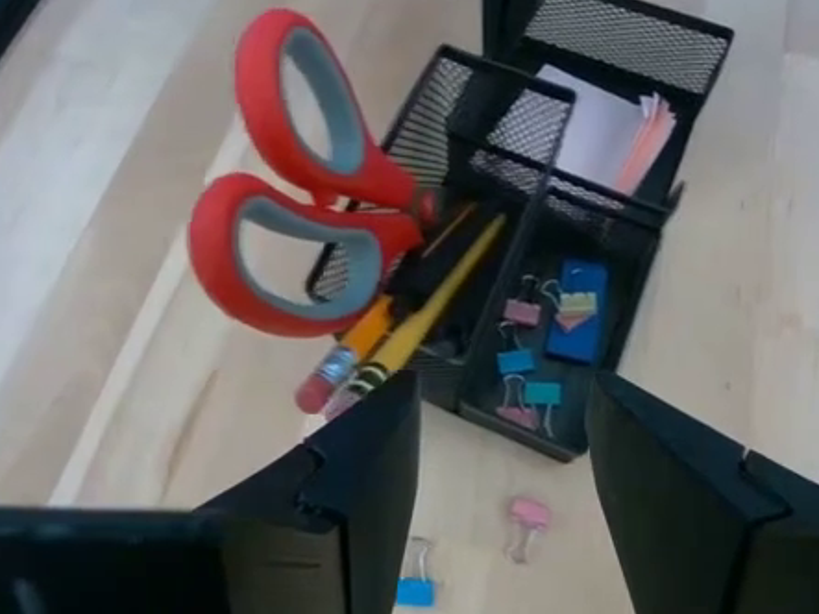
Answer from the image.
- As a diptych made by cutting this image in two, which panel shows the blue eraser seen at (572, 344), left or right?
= right
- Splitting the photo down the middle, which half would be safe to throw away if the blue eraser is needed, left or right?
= left
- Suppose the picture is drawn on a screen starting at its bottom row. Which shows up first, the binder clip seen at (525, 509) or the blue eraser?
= the binder clip
